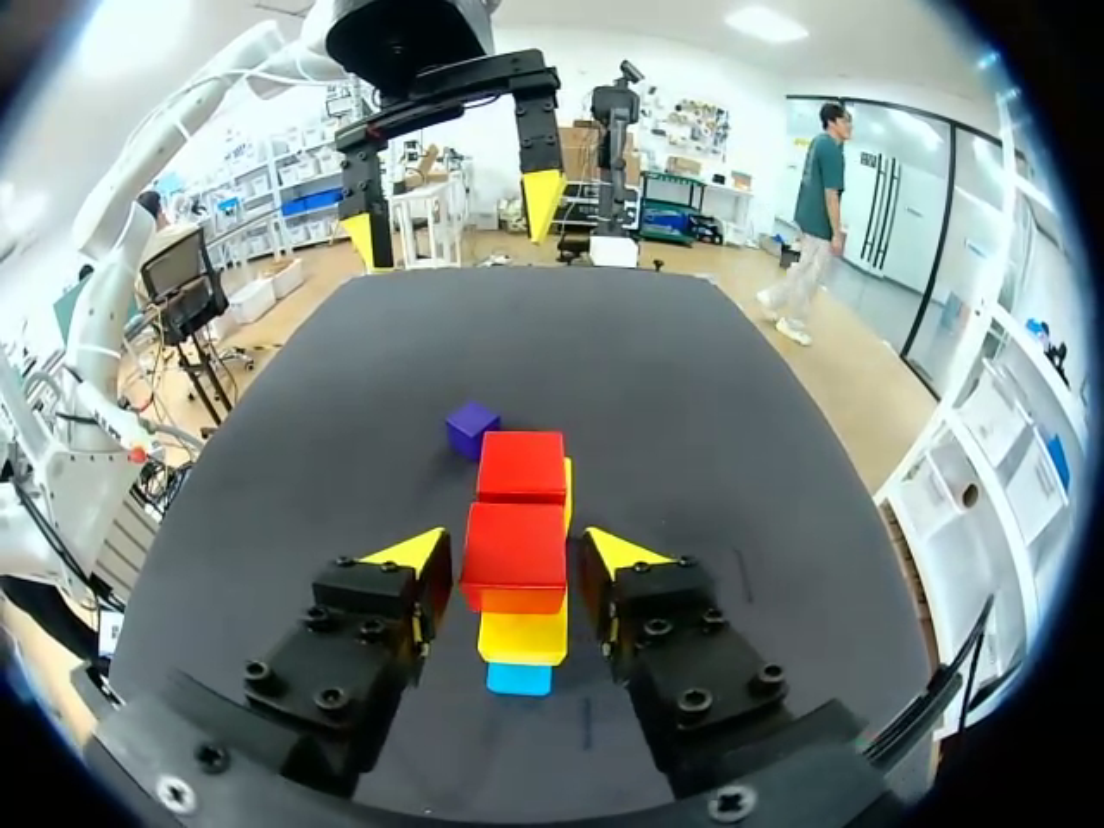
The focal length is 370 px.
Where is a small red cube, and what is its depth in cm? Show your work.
Pixel: (523, 461)
Opposite edges: (479, 464), (562, 469)
Size in the image = √((562 - 479)² + (469 - 464)²) = 83 px
True size ≈ 2.9 cm
Depth = focal length × true size / size in the image = 370 × 2.9 / 83 = 12.9 cm
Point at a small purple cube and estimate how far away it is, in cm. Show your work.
Pixel: (470, 421)
Opposite edges: (455, 450), (484, 407)
Size in the image = √((484 - 455)² + (450 - 407)²) = 52 px
True size ≈ 4.1 cm
Depth = focal length × true size / size in the image = 370 × 4.1 / 52 = 29.2 cm
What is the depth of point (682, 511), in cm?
24.2
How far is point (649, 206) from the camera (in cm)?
340.5
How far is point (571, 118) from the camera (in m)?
3.014
